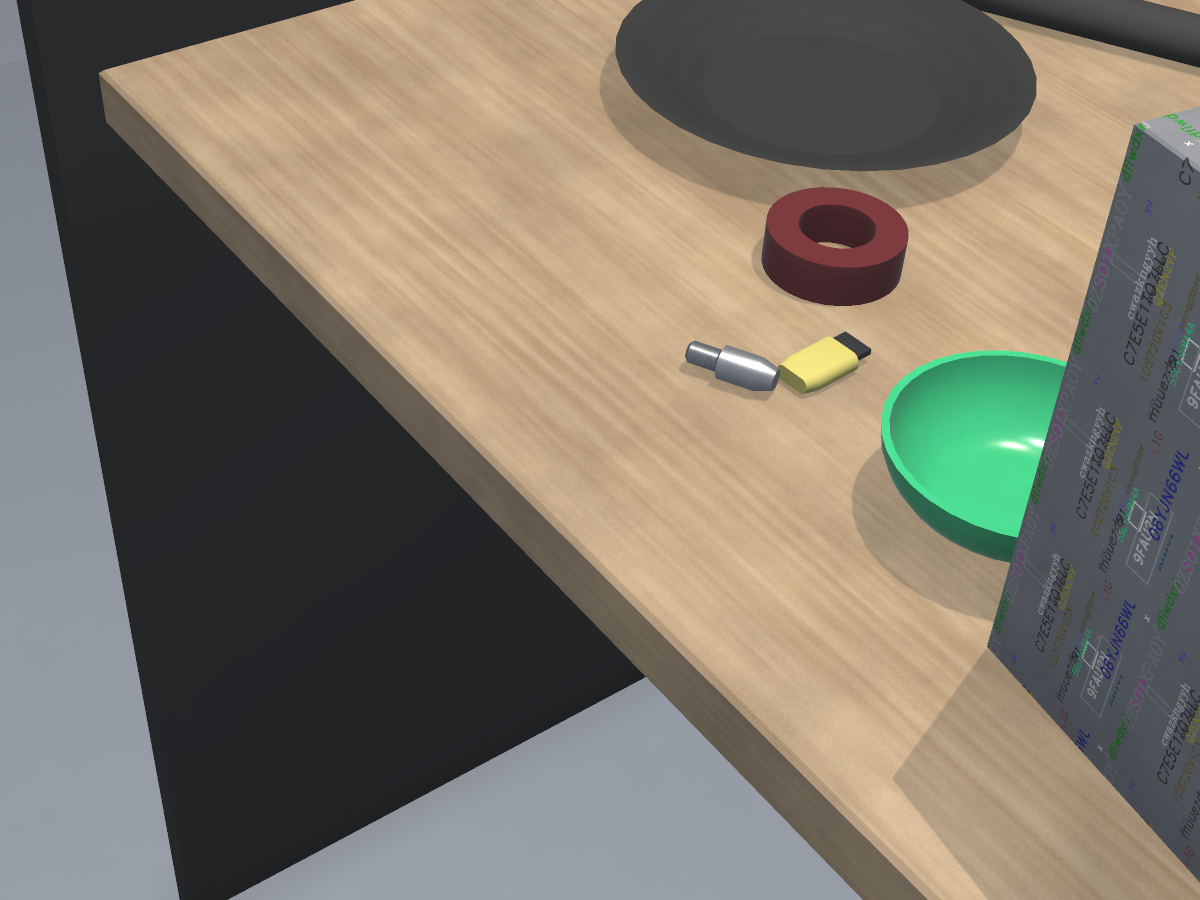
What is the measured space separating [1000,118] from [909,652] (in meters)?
0.321

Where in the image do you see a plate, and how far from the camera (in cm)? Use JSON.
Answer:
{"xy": [830, 78], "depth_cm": 85.0}

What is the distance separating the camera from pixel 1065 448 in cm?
51.4

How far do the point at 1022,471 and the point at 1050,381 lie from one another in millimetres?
35

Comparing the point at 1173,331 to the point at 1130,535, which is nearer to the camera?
the point at 1173,331

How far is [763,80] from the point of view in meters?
0.846

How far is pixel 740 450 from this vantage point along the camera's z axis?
25.53 inches

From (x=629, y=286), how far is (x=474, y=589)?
630mm

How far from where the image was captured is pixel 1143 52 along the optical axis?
885 mm

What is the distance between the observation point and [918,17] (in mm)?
880

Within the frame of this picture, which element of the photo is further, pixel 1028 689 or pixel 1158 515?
pixel 1028 689

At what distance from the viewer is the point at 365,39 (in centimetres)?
86.5

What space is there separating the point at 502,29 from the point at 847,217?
23.2 centimetres

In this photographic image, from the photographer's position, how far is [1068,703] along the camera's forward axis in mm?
547

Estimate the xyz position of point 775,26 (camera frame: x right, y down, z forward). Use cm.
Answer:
(8.7, -21.0, 88.3)

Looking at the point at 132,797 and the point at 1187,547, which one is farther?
the point at 132,797

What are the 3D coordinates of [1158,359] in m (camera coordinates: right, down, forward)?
(0.147, -0.024, 0.468)

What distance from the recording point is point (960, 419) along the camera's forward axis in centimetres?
65.0
